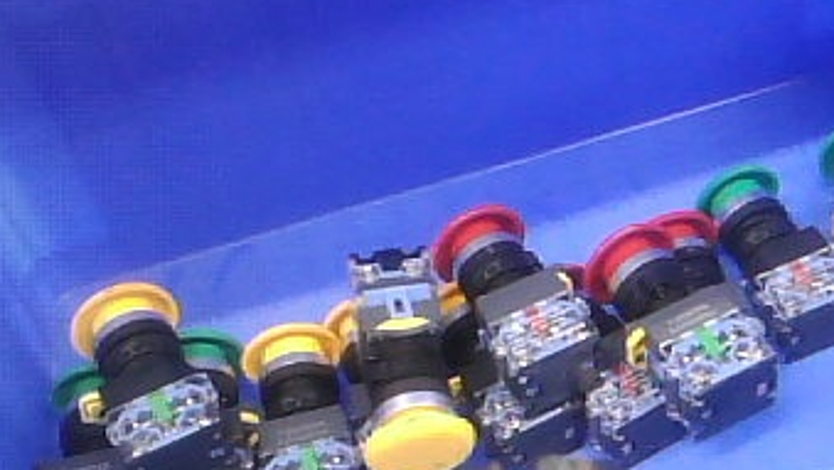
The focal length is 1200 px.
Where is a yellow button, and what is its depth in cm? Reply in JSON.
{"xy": [424, 439], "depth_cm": 40.0}
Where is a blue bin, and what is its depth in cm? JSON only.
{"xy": [562, 3], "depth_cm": 50.7}
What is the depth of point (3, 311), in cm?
46.3
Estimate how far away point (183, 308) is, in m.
0.517
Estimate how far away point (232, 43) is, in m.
0.473
